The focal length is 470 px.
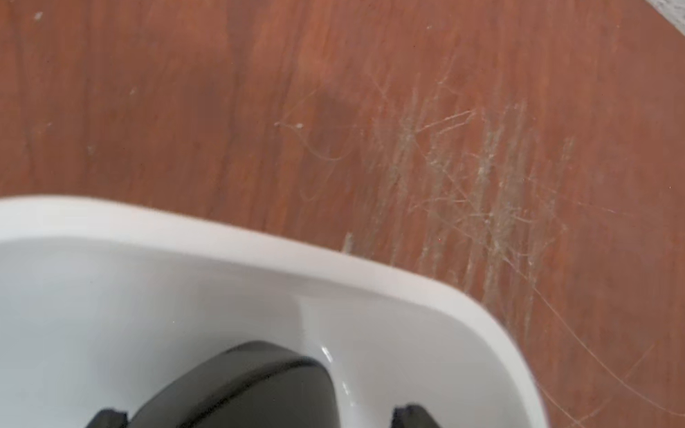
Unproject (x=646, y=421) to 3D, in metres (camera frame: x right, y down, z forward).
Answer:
(0.160, 0.103, 0.295)

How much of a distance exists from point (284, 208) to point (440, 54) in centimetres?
10.2

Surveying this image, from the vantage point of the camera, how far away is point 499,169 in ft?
0.755

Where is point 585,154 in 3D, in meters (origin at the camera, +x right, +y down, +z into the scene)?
(0.127, -0.031, 0.275)

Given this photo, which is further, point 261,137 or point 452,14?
point 452,14

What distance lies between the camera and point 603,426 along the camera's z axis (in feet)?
0.885

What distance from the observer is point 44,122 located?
0.114 m

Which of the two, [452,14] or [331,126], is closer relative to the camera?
[331,126]

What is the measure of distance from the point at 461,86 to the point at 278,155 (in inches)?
3.94

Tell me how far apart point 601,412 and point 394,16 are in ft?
0.697

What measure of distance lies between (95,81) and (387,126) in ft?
0.363

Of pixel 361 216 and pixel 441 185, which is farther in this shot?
pixel 441 185

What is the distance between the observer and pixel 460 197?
0.213 meters

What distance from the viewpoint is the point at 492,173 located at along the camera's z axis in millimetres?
227

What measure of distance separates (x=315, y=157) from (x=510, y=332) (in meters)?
0.124

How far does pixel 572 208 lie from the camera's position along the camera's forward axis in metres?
0.264

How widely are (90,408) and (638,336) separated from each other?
0.937 ft

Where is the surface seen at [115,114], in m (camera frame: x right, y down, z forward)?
(-0.067, -0.027, 0.125)

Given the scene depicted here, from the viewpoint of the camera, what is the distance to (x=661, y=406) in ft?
1.000

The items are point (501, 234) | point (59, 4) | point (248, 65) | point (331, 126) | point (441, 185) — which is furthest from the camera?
point (501, 234)

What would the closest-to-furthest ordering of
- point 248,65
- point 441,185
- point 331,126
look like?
1. point 248,65
2. point 331,126
3. point 441,185

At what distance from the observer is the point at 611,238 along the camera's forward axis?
0.285m

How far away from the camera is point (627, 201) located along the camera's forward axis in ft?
0.975
